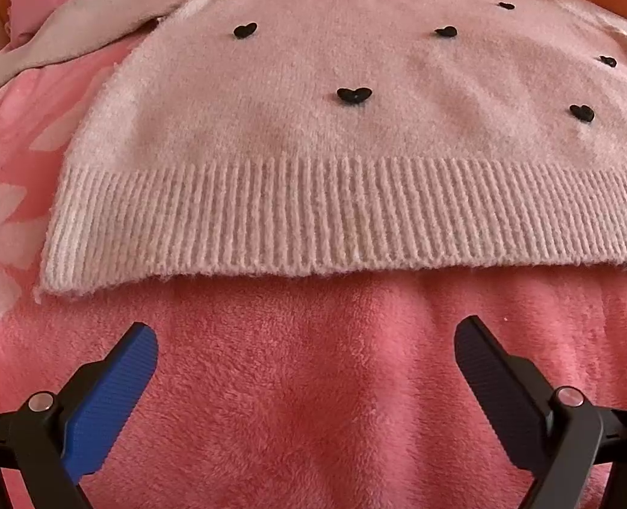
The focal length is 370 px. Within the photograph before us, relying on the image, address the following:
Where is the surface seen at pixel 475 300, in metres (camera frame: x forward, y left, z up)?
(0.135, -0.063, -0.019)

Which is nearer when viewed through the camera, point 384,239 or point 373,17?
point 384,239

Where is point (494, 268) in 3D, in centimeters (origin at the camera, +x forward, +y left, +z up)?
(14.1, -7.5, -0.7)

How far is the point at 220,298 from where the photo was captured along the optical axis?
142 mm

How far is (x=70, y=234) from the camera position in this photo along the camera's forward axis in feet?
0.480

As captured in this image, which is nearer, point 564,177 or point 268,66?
point 564,177

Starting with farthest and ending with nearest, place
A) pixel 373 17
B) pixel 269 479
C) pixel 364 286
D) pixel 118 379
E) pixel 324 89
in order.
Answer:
1. pixel 373 17
2. pixel 324 89
3. pixel 364 286
4. pixel 269 479
5. pixel 118 379

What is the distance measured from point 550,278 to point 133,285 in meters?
0.179

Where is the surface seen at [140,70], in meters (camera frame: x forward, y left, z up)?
(0.226, 0.127, 0.133)

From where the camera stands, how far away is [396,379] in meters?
0.121

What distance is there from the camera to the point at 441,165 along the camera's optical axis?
0.525 ft

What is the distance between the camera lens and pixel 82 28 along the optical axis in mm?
314

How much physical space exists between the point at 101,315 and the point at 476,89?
23.7cm

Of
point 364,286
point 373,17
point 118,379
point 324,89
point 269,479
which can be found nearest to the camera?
point 118,379

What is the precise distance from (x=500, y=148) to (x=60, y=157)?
270 mm

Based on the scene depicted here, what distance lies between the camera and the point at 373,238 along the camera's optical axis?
142 millimetres

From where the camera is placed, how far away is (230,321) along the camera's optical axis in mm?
137

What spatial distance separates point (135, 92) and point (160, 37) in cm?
8.5

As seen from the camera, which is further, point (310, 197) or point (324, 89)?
point (324, 89)

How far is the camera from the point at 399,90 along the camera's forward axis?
19.6 centimetres

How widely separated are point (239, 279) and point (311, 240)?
33 millimetres

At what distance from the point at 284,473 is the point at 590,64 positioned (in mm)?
341

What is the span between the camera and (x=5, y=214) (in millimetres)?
177
